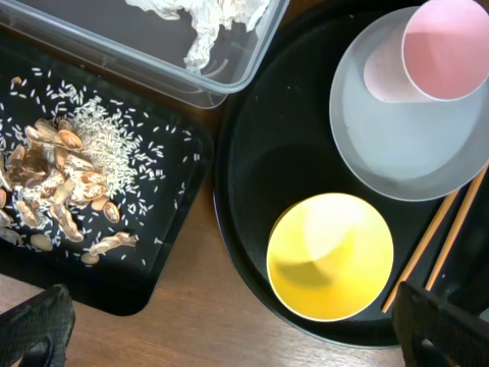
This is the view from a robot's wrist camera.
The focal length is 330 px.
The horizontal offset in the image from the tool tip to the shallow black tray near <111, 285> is 12.3 cm to the left.
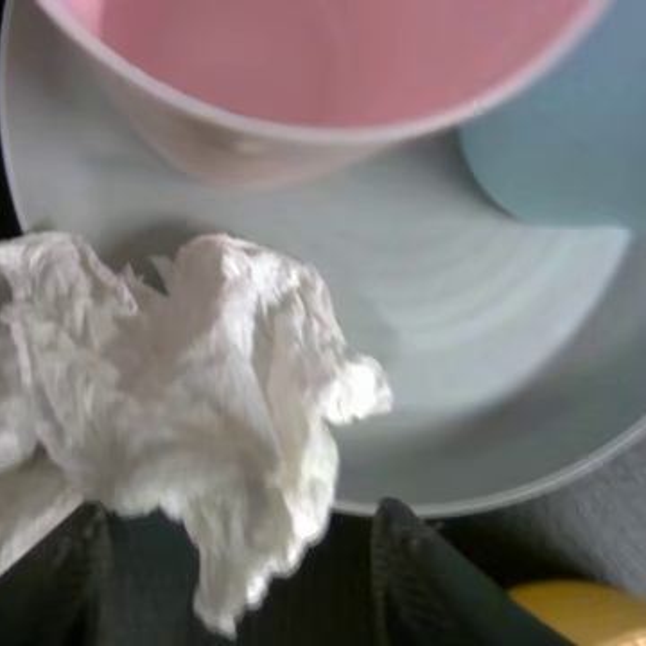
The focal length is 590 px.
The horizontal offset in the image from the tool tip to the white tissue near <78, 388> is 3.0 cm to the left.
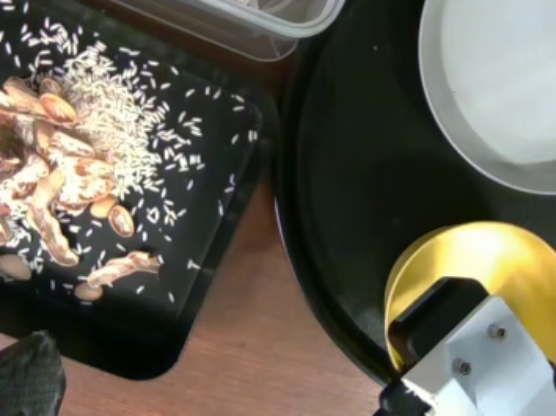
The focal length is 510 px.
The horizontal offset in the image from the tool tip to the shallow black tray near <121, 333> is 12.3 cm to the left.
